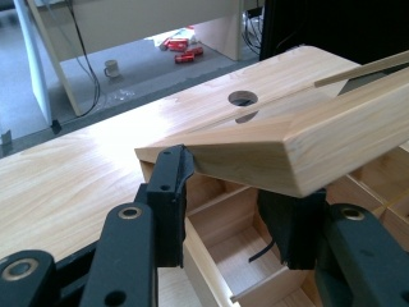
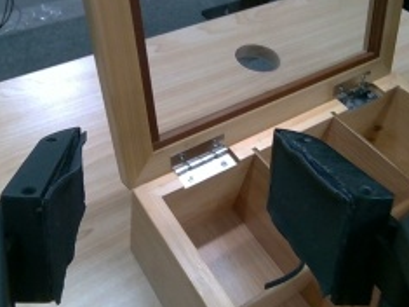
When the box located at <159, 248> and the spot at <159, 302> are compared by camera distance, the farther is the spot at <159, 302>.
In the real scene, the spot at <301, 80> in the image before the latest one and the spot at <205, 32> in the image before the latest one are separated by one hundred ninety-two centimetres, point to point.
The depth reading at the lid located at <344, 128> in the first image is seven centimetres.
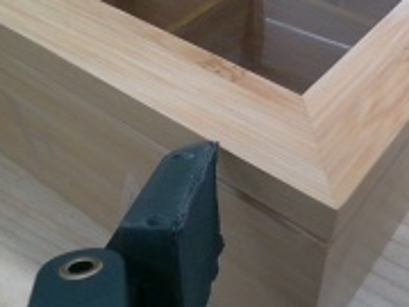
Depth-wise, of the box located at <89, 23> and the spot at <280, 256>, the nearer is the spot at <280, 256>.
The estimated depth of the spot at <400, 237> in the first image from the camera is twenty-one centimetres.
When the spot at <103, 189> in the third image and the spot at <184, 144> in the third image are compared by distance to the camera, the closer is the spot at <184, 144> in the third image.
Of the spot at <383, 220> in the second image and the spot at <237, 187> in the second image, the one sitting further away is the spot at <237, 187> in the second image.
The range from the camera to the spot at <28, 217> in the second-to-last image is seven centimetres.
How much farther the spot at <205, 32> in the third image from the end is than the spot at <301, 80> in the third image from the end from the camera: one hundred seventy-two centimetres.
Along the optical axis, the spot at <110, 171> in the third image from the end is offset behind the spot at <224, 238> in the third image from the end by nine centimetres.
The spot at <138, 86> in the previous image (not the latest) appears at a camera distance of eighteen centimetres.
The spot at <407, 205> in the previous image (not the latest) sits twenty-three centimetres from the camera.
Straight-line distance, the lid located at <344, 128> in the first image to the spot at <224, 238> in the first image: twenty-two centimetres.
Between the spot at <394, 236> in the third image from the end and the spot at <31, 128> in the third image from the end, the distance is one hundred seventy-five centimetres.
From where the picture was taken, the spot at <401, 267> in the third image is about seventeen centimetres away.
